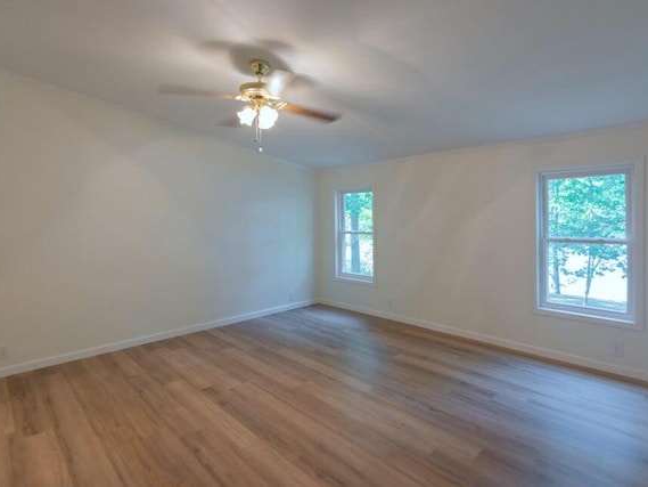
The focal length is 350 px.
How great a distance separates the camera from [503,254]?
3937 millimetres

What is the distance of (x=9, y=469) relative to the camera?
214 cm

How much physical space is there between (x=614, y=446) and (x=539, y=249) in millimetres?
1997

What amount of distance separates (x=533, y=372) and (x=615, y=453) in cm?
118

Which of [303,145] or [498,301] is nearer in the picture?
[498,301]

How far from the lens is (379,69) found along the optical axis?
8.70 ft

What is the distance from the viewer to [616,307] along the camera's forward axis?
3.32m

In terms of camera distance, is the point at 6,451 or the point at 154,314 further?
the point at 154,314

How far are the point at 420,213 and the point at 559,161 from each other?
5.51 ft

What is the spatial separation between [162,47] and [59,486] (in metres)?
2.93

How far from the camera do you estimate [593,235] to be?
342cm

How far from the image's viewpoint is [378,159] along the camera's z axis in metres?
5.06

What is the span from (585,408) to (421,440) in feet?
4.59

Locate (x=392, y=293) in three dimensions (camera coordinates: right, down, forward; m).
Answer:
(1.00, 0.73, 5.13)

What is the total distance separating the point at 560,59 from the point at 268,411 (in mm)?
3197

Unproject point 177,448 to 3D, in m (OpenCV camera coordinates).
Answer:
(-0.94, 1.31, 2.29)

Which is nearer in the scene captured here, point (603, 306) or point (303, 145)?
point (603, 306)

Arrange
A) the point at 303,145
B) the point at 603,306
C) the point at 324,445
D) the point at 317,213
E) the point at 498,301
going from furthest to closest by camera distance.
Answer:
the point at 317,213
the point at 303,145
the point at 498,301
the point at 603,306
the point at 324,445

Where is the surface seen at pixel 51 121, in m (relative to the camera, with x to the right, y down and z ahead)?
(-2.74, -1.23, 3.64)

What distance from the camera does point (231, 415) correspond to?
2665 mm

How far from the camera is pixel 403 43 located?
2.30 metres

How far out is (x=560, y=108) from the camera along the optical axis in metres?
2.94

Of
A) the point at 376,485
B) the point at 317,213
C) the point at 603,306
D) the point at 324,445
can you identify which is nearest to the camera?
the point at 376,485
